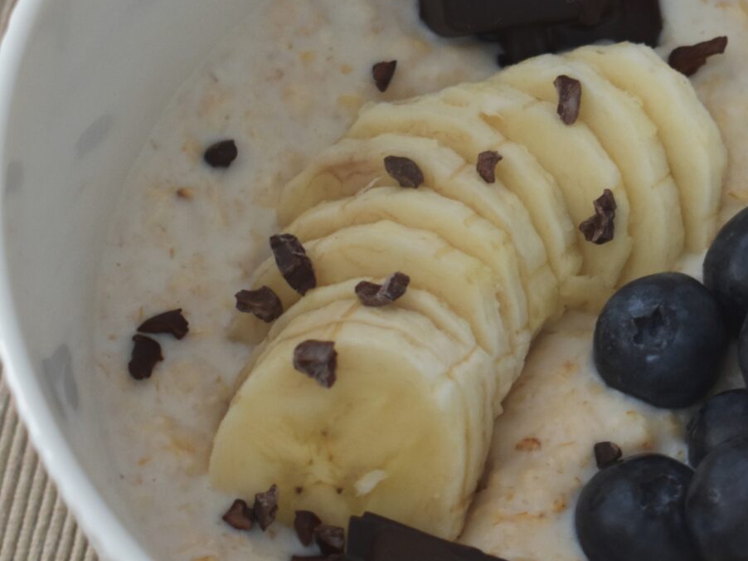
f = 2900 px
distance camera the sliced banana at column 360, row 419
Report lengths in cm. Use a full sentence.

Measured from the camera, the sliced banana at column 360, row 419 is 31.3cm away.

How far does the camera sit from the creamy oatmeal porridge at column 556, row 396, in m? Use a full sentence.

Along the camera's viewing axis, the creamy oatmeal porridge at column 556, row 396 is 0.329m out.

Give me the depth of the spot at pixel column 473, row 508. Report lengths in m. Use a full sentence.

The z-distance from the camera to the spot at pixel column 473, row 508 is 0.322m.

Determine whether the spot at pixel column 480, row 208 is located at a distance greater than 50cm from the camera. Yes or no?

No

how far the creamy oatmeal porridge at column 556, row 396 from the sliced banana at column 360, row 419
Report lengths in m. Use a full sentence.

The creamy oatmeal porridge at column 556, row 396 and the sliced banana at column 360, row 419 are 0.027m apart.

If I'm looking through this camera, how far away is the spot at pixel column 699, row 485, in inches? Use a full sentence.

Looking through the camera, the spot at pixel column 699, row 485 is about 12.2in away.

